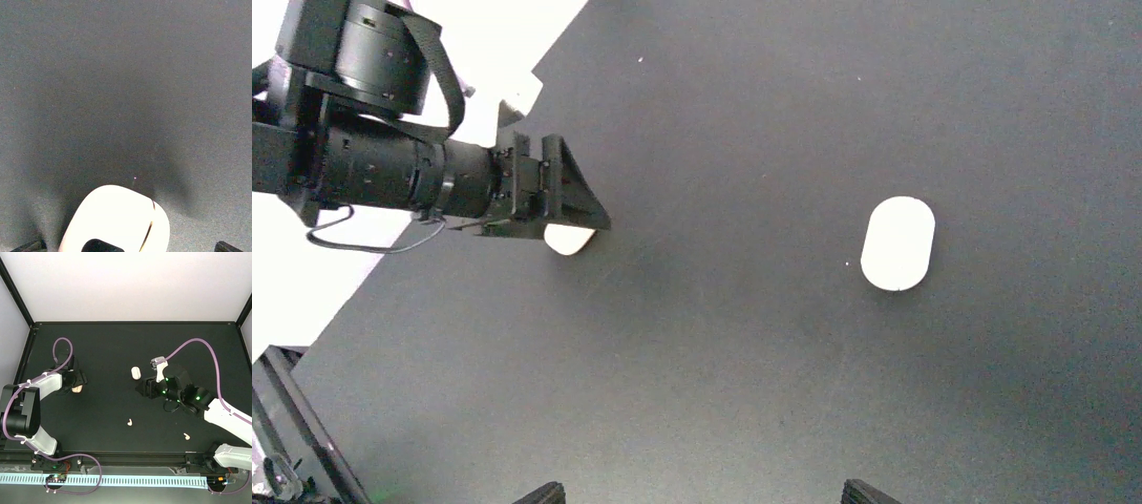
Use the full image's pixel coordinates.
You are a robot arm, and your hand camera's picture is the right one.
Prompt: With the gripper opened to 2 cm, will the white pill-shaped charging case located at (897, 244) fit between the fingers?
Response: No.

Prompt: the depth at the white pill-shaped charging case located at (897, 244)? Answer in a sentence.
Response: The z-distance from the camera to the white pill-shaped charging case located at (897, 244) is 29.5 cm.

